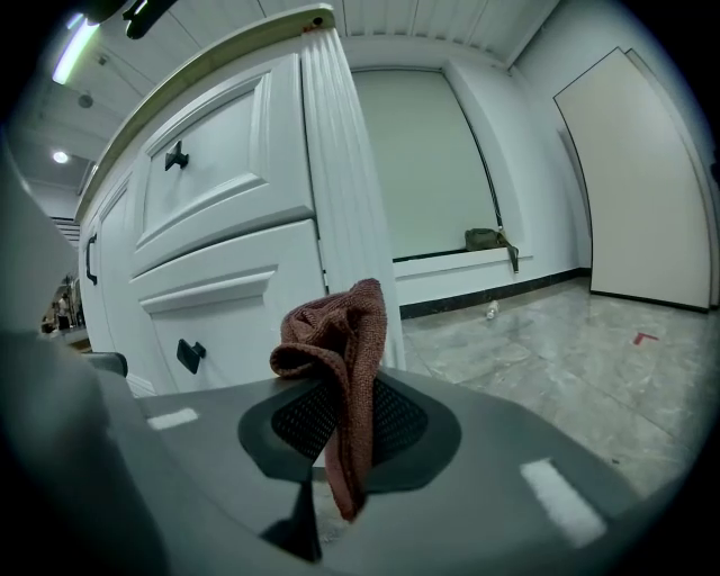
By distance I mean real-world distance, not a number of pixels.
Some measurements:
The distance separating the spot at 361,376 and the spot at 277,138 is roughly 18.7 cm.
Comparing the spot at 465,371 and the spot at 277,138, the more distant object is the spot at 465,371.
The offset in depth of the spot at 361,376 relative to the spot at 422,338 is -71.2 cm.
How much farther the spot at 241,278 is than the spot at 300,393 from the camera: 5.4 cm.
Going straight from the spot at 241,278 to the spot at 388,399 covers 13.3 cm.
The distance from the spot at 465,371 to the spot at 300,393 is 62.2 cm.
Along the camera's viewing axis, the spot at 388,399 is 7.6 cm out.
